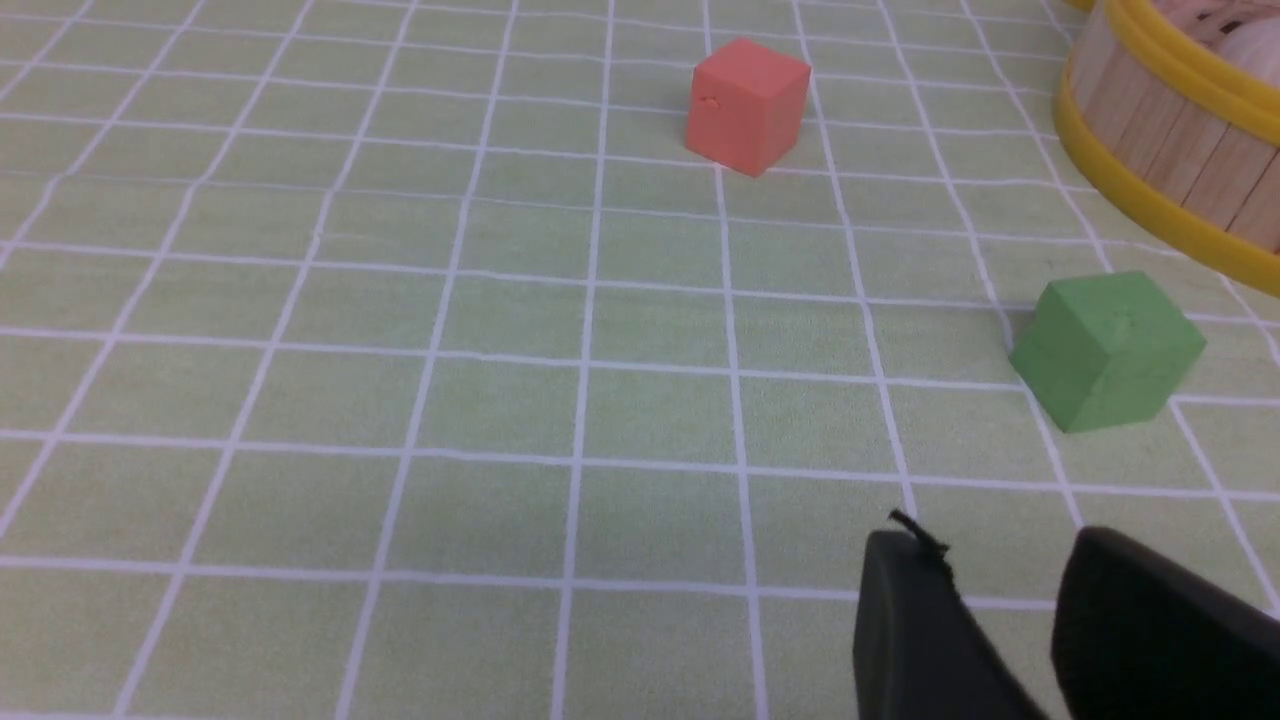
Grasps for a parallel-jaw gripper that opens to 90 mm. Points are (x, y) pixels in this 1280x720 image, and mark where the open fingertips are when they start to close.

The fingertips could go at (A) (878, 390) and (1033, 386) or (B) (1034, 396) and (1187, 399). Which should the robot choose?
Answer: B

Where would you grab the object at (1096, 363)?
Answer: [[998, 297], [1178, 462]]

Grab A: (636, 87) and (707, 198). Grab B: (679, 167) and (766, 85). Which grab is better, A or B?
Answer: B

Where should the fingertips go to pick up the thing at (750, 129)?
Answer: [[685, 105], [802, 156]]

